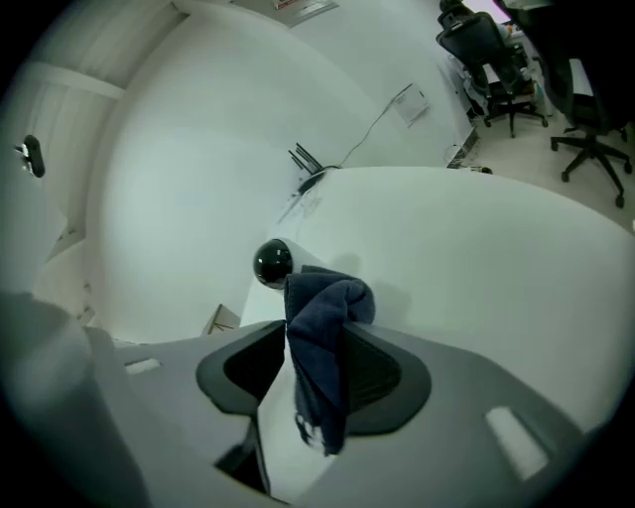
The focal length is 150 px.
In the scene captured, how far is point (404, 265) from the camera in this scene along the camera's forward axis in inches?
5.63

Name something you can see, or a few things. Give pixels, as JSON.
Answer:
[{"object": "cloth", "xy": [332, 298]}]

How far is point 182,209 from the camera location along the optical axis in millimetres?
880

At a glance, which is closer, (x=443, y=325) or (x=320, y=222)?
(x=443, y=325)

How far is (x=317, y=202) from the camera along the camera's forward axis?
1.731 ft

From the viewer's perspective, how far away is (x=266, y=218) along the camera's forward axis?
106.6cm

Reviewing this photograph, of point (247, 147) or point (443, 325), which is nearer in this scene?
point (443, 325)

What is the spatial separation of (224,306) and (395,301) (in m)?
1.643

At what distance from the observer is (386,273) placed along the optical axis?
0.510 feet

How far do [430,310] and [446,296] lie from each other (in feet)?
0.058

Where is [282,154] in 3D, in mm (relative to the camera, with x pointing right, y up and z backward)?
(-220, 639, -894)

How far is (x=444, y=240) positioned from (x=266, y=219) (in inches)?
42.84

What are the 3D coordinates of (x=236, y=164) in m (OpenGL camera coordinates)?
(-0.526, 0.573, -0.860)

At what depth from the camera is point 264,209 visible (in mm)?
1035

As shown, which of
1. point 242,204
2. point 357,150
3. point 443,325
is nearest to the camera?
point 443,325

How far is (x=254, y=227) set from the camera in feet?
3.527

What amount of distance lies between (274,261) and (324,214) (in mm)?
275

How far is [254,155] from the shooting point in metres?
0.861
